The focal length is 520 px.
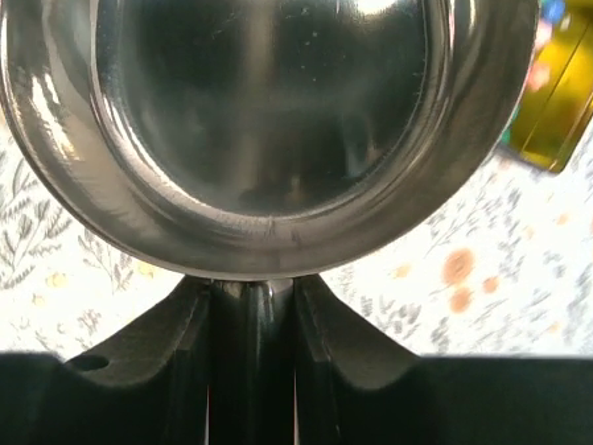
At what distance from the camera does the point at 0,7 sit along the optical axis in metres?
0.11

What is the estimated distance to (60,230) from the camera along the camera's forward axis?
342 millimetres

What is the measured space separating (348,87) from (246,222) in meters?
0.04

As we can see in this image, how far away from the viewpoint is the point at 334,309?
101 mm

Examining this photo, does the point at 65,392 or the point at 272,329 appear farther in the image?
the point at 272,329

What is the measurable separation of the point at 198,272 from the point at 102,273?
28.8cm

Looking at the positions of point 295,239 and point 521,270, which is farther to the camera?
point 521,270

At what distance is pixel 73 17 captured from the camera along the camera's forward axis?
0.12m

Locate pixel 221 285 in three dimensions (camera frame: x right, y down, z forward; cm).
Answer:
(-1.6, 1.3, 11.0)

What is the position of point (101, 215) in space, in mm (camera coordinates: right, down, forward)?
(-41, -1, 107)

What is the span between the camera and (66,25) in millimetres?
118

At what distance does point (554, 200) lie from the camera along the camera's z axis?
0.55 m

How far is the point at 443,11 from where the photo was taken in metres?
0.13

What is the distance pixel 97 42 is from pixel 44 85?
1.7 cm

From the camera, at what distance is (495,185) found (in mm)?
504

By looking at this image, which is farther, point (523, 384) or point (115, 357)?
point (115, 357)

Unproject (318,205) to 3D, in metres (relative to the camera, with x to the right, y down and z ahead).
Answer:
(0.005, -0.004, 0.124)

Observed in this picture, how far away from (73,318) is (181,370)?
12.83 inches

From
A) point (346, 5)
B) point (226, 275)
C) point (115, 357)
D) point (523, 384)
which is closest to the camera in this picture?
point (523, 384)

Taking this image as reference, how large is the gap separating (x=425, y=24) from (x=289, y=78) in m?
0.04

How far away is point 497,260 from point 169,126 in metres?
0.48

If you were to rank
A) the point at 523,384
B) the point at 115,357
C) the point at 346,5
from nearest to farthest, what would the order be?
the point at 523,384 → the point at 115,357 → the point at 346,5

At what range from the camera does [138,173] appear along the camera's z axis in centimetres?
12.0
